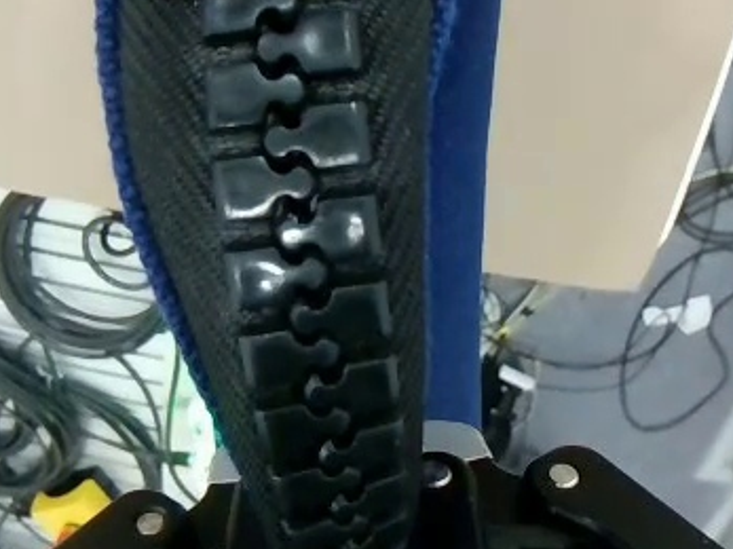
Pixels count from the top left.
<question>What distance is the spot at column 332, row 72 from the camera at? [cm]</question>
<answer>about 6.5 cm</answer>
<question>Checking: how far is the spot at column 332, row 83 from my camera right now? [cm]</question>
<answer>about 6.6 cm</answer>
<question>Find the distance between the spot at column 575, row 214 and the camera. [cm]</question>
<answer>about 40.6 cm</answer>
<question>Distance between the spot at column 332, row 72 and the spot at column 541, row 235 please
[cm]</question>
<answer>about 36.6 cm</answer>
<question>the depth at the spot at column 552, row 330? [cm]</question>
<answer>about 141.3 cm</answer>
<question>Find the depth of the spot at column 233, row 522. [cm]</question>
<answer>about 10.1 cm</answer>
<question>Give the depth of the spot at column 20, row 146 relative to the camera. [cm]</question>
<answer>about 39.4 cm</answer>
